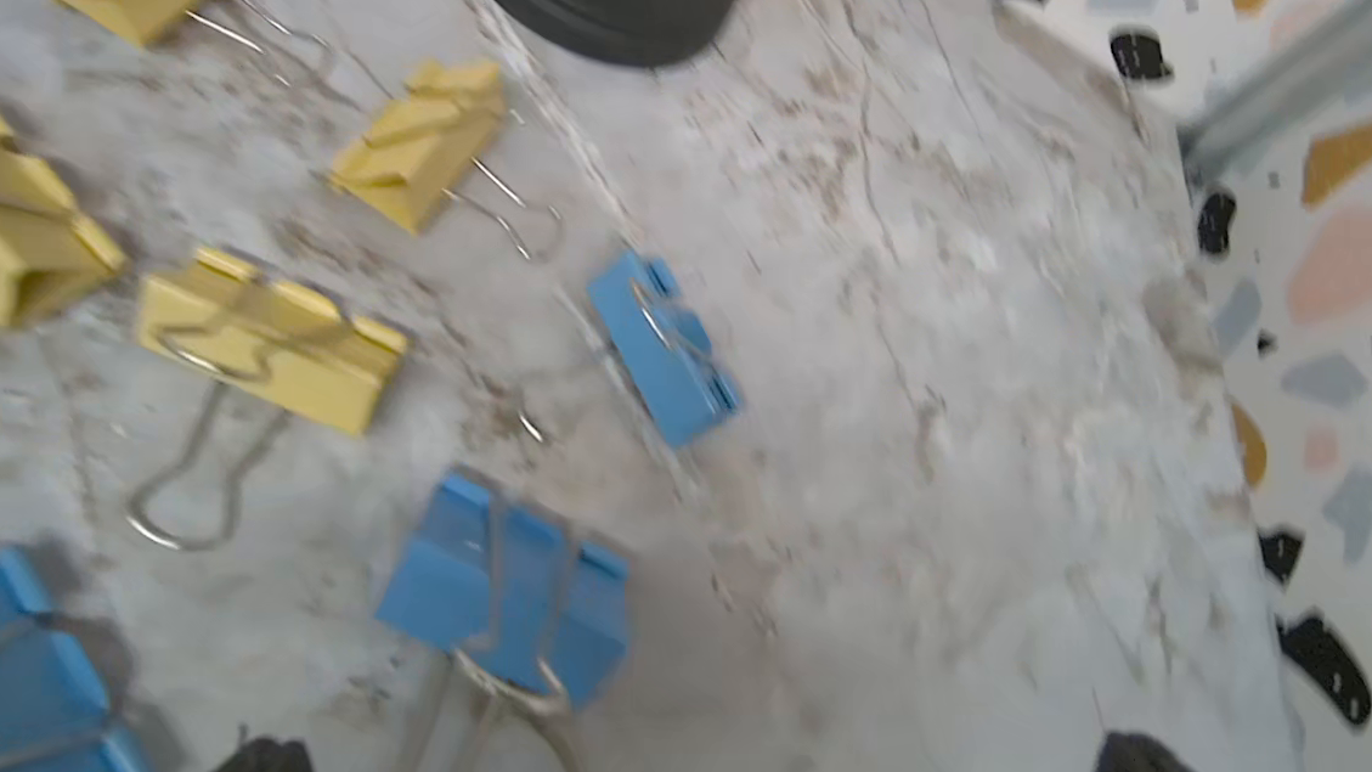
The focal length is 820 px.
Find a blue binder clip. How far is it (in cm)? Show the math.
Pixel: (661, 343)
Opposite edges: (618, 260), (707, 429)
Apparent span = sqrt((707 - 618)^2 + (429 - 260)^2) = 191 px
True span ≈ 5.0 cm
Depth = focal length * true span / apparent span = 820 * 5.0 / 191 = 21.5 cm
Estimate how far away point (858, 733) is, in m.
0.219
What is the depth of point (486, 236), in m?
0.236
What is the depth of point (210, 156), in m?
0.210
